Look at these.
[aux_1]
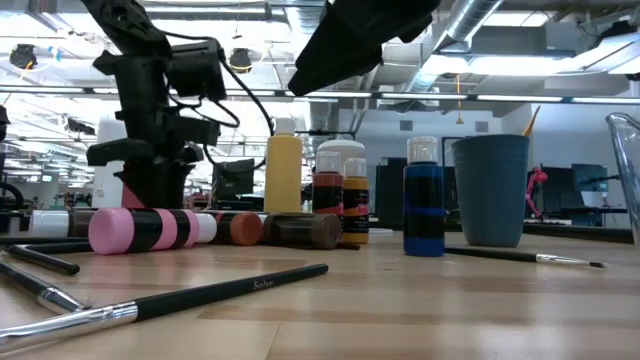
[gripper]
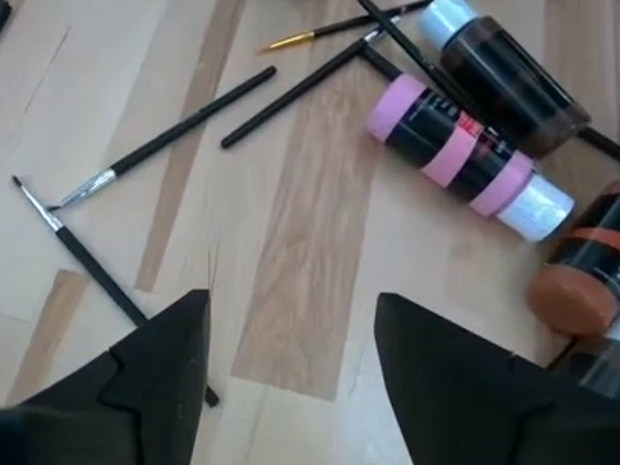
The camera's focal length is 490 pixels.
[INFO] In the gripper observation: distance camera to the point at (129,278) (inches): 9
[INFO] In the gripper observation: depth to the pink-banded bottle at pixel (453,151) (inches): 9
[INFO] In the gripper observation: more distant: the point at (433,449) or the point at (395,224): point at (395,224)
